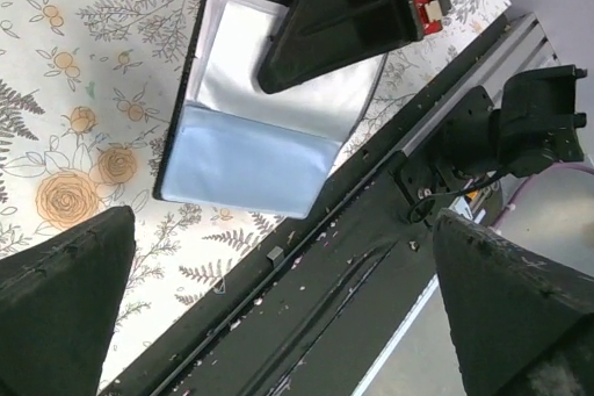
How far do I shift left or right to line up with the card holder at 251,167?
1.8 centimetres to the left
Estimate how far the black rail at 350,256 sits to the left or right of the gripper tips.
6.1 centimetres to the right
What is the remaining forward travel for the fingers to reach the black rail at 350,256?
14.1 centimetres
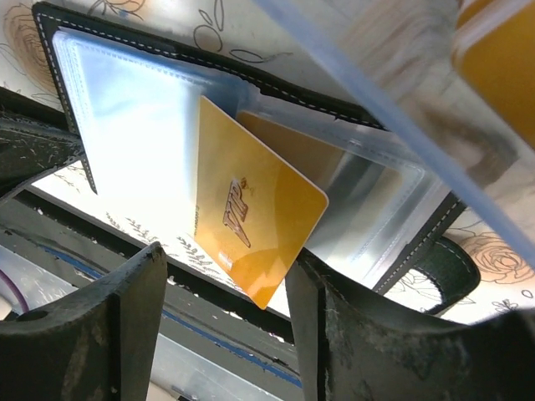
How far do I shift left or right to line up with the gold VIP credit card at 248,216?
0.9 centimetres to the right
